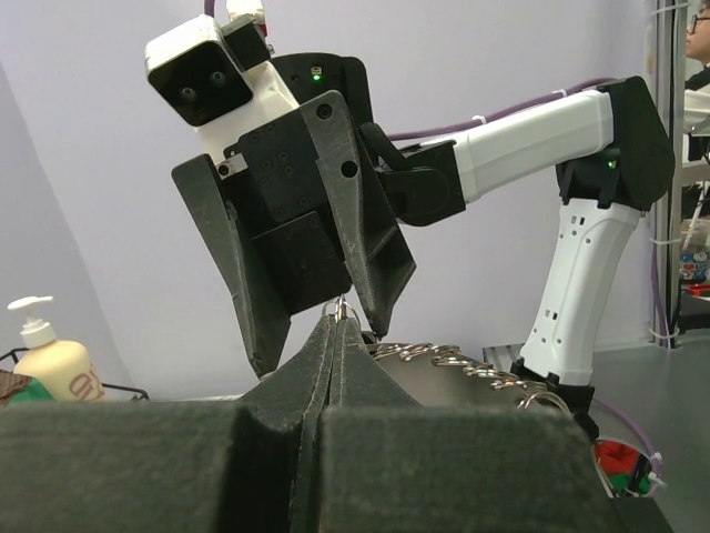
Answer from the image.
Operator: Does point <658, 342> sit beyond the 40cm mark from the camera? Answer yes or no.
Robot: yes
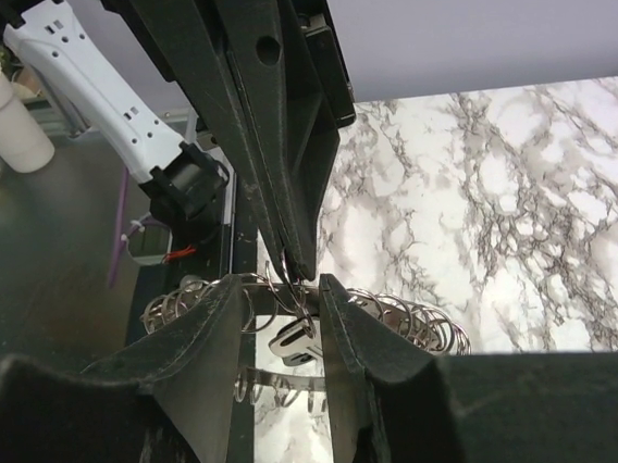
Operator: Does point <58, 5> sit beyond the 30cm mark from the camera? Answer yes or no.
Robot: yes
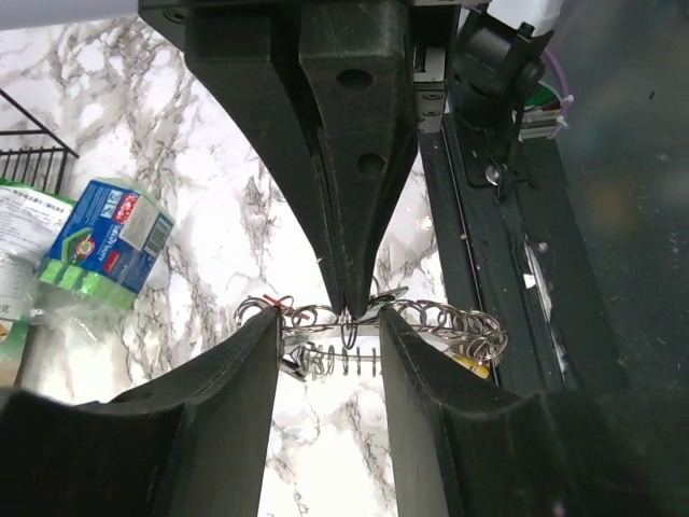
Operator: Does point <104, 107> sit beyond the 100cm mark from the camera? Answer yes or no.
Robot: no
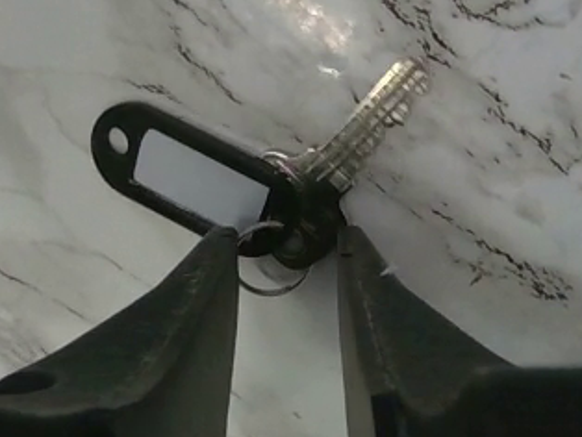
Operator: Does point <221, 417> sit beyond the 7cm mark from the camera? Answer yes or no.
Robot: yes
